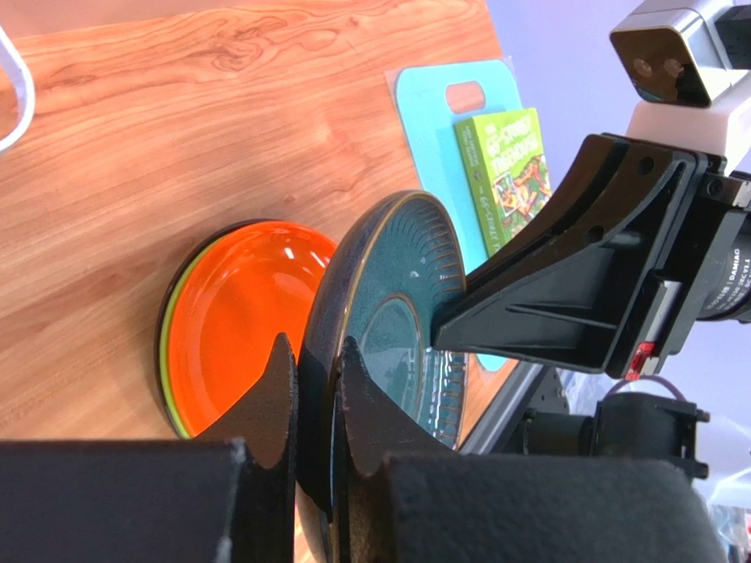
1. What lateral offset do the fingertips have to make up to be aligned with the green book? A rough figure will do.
Right by 180 mm.
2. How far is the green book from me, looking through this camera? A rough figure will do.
~515 mm.
